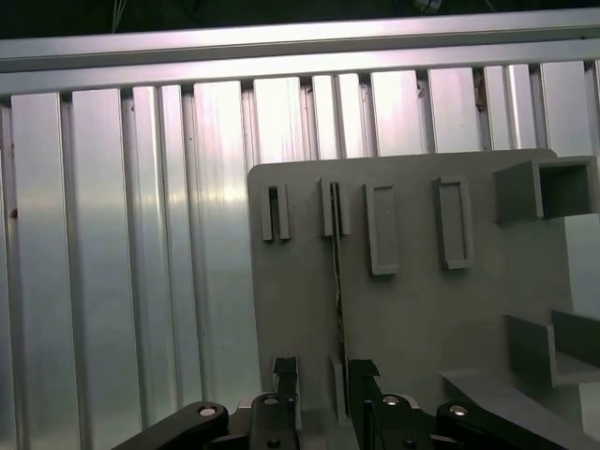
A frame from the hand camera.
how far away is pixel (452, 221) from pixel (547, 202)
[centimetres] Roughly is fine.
7 cm

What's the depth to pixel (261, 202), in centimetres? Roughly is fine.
22 cm

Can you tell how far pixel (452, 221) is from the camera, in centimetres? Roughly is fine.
23 cm

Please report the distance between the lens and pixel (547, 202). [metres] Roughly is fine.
0.24 m

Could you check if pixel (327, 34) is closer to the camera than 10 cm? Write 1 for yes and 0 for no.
0

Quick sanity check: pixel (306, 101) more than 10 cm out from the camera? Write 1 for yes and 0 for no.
1

